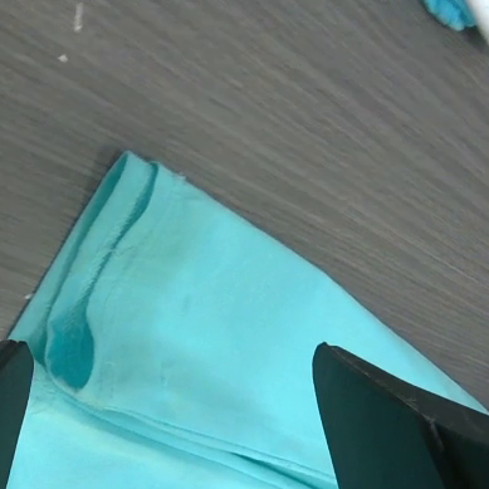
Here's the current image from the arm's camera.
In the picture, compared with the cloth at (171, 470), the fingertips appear higher.
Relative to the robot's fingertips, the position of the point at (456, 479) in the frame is lower.
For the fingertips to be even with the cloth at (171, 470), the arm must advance 0.014 meters.
